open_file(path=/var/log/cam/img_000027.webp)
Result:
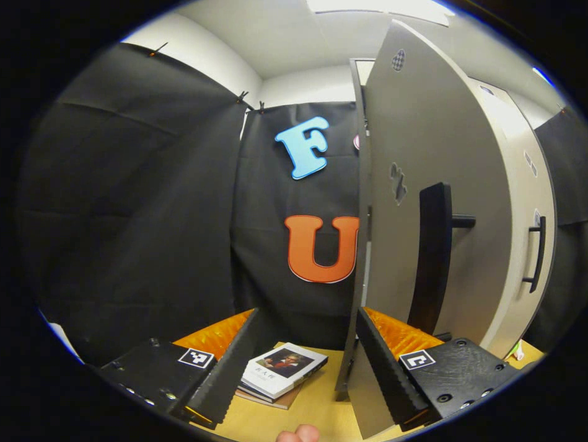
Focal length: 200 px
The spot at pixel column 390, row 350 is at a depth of 7.2 cm.
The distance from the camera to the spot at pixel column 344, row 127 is 81.0 cm.
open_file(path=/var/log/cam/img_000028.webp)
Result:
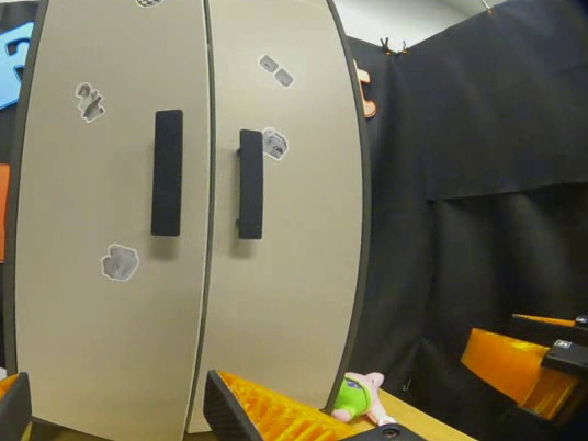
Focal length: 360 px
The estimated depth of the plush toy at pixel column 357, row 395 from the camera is 63.5 cm.
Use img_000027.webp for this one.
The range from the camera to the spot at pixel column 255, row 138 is 90.3 cm.
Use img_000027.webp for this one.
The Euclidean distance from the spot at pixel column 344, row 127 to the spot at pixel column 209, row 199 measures 69.8 cm.
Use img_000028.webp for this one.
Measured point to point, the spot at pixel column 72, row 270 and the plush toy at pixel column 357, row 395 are 60.0 cm apart.
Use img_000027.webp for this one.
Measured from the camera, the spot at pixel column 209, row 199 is 74.2 cm away.
